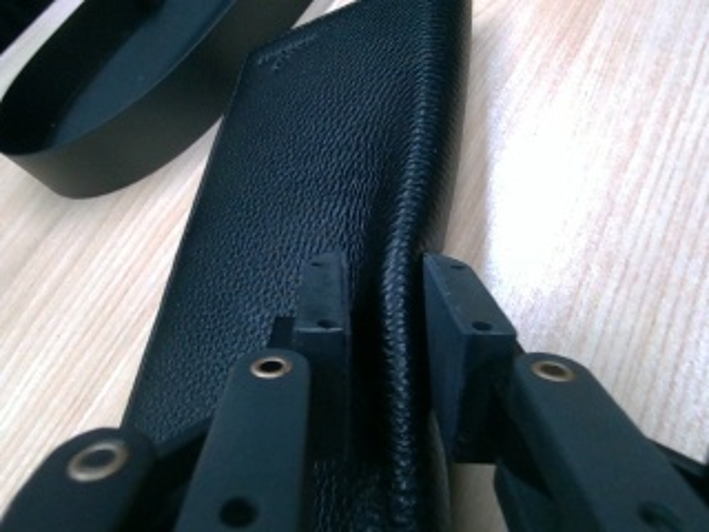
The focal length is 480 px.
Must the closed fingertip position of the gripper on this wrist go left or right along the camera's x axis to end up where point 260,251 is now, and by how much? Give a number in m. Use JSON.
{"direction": "left", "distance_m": 0.031}

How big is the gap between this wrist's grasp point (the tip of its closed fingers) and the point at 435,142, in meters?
0.042

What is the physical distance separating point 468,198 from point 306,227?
0.050 meters

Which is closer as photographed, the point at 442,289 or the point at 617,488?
the point at 617,488

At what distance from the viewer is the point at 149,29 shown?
310 millimetres

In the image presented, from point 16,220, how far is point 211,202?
0.158 metres

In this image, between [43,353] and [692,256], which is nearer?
[692,256]

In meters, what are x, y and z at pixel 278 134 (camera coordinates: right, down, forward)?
(-0.027, -0.046, 0.166)

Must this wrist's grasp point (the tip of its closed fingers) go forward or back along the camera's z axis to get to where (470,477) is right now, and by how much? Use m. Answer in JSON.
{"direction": "back", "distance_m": 0.025}

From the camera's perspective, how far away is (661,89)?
137mm

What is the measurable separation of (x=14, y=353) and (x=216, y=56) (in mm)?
150

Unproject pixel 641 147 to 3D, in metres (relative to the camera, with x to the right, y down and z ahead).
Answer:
(0.076, -0.032, 0.130)

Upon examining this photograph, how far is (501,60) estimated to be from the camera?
16.8cm

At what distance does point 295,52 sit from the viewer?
0.618 feet

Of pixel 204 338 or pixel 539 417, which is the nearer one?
pixel 539 417

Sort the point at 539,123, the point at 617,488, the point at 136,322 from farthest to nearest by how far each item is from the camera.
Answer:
1. the point at 136,322
2. the point at 539,123
3. the point at 617,488

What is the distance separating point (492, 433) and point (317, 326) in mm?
32

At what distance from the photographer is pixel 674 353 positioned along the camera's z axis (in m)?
0.102

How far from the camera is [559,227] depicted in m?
0.127

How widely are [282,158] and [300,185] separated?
0.021 m

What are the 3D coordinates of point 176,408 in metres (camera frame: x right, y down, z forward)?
(-0.041, 0.033, 0.108)

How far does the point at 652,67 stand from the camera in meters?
0.142

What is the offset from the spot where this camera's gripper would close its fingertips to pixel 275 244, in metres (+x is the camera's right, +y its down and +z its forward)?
(-0.027, -0.013, 0.016)

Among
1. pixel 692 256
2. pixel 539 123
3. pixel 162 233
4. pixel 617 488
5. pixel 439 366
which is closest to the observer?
pixel 617 488

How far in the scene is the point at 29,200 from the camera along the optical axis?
25.5cm

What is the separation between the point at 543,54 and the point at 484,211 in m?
0.065

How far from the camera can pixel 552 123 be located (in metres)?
0.146
